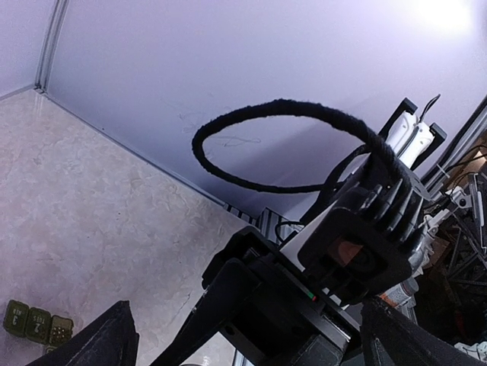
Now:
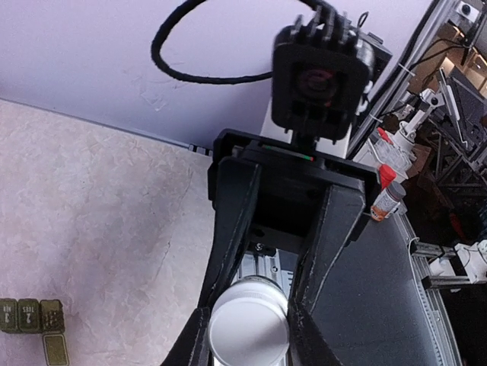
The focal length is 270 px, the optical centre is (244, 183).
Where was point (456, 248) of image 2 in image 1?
[455, 346]
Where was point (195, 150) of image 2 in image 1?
[229, 210]
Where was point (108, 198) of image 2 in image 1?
[139, 236]
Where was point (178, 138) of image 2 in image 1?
[215, 193]
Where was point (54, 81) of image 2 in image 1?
[110, 104]
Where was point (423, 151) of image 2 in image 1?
[441, 244]
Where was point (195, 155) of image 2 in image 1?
[229, 215]
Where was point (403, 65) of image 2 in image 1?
[441, 167]
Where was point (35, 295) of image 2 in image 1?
[47, 307]
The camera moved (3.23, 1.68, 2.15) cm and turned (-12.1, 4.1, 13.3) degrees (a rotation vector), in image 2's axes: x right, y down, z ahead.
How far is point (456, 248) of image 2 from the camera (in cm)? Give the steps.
Match in image 1: (455, 346)
Lens distortion: too large to triangulate
Depth ≈ 69.7 cm
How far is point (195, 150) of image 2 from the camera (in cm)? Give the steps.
Match in image 1: (229, 210)
Lens distortion: small
Without the rotation = (229, 210) rotated by (12.1, -4.1, -13.3) degrees = (210, 158)
Disparity in x = 210 − 195 = 15 px
Pixels from centre = 210 − 244 = -34 px
Depth = (focal length × move right − pixels from centre × move ahead) / disparity = (270 × 3.23 − (-34) × 2.15) / 15 = (872.1 − (-73.1)) / 15 = 945.2 / 15 = 63.0 cm
